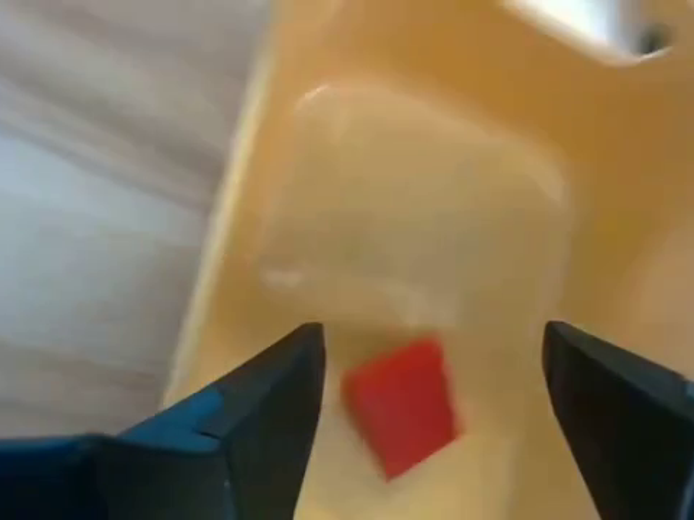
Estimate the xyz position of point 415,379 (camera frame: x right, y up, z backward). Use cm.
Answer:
(2.3, -4.0, -15.7)

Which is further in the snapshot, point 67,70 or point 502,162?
point 502,162

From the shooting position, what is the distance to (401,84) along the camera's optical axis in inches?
6.32

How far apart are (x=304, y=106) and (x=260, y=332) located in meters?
0.07

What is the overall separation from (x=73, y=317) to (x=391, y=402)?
98 millimetres

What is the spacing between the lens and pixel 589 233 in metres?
0.18

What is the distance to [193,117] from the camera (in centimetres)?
14.7

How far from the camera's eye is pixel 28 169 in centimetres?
13.7

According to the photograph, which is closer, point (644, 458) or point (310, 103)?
point (644, 458)

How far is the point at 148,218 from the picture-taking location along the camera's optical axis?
0.476 feet

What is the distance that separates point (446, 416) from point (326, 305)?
0.06 metres

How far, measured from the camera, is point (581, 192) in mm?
180

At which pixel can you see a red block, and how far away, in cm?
(398, 405), 15.5 cm

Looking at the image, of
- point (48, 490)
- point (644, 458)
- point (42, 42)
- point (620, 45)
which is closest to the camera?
point (48, 490)

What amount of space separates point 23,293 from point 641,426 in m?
0.15

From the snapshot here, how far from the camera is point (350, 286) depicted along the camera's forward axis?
0.527ft

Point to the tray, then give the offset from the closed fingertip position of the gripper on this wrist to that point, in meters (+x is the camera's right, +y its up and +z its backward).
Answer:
(503, 217), offset (0.037, 0.035, -0.065)

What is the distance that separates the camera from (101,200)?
0.465 feet

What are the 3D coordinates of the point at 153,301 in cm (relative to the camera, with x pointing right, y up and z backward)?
(-5.7, -1.2, -14.6)
